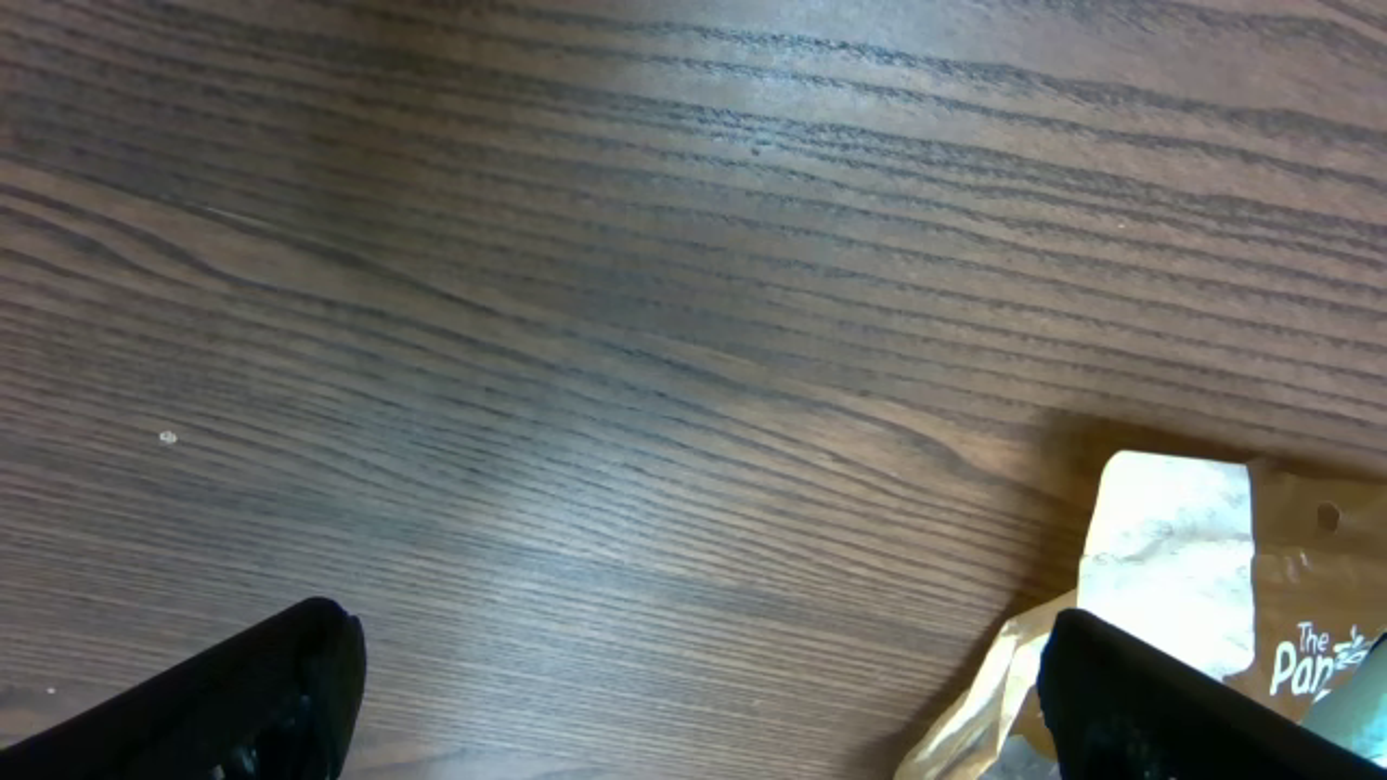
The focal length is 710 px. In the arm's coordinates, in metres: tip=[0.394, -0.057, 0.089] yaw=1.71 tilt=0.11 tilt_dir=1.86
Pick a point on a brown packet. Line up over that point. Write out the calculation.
Brown packet: at (1316, 570)
Where the gripper would land: (653, 365)
Error right in the image ~ 0.172 m
Error up in the image ~ -0.048 m
Image right, in the arm's axes = (cos(yaw), sin(yaw)) = (cos(1.71), sin(1.71)) = (-0.139, 0.990)
Image up, in the arm's axes = (-sin(yaw), cos(yaw)) = (-0.990, -0.139)
Move = error right * image right + error up * image up = 0.172 * (-0.139, 0.990) + (-0.048) * (-0.990, -0.139) = (0.024, 0.177) m
Goal = tip + move = (0.394, -0.057) + (0.024, 0.177) = (0.418, 0.120) m
Length of the move = sqrt(0.024**2 + 0.177**2) = 0.179 m
Already lined up (within 0.02 m)? 0.179 >= 0.02, so no
